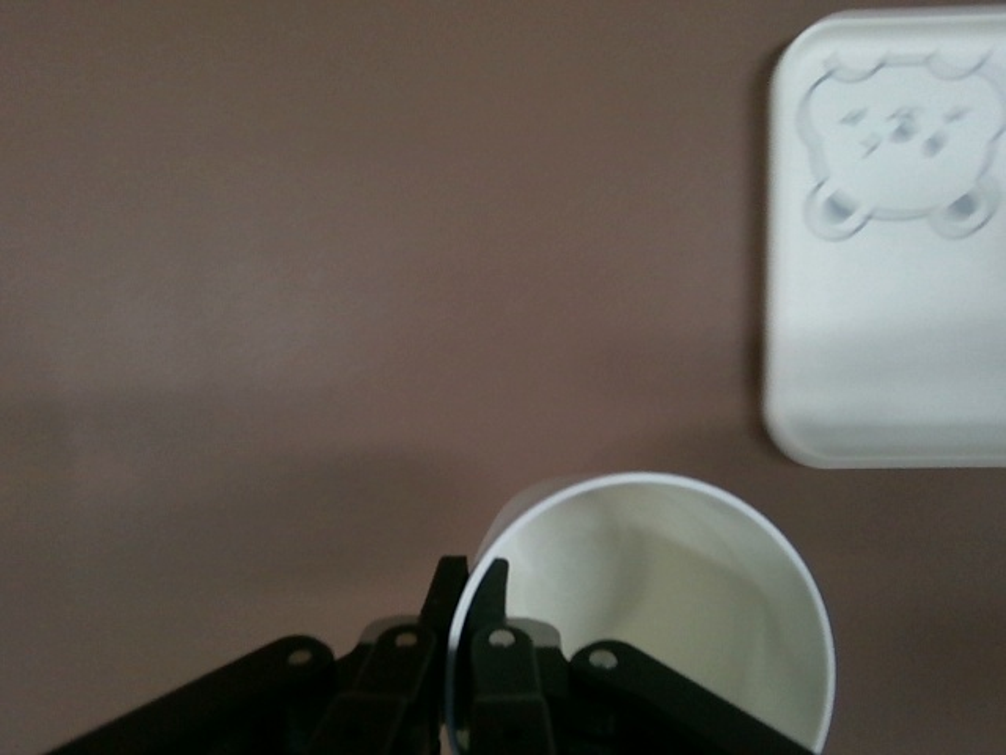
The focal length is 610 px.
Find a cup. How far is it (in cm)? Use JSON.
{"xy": [654, 562], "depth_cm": 18.9}
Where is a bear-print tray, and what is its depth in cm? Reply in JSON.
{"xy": [885, 298], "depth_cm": 31.2}
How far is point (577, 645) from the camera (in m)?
0.195
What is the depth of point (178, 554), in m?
0.338
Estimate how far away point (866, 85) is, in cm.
30.3
